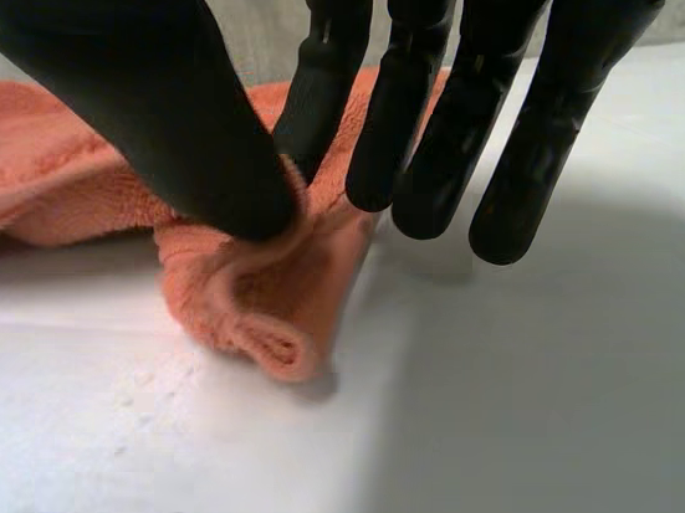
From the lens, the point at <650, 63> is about 45.9 centimetres away.
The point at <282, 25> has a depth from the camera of 60.5 centimetres.
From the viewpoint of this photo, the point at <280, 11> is 59.9 centimetres away.
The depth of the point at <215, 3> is 61.8 centimetres.
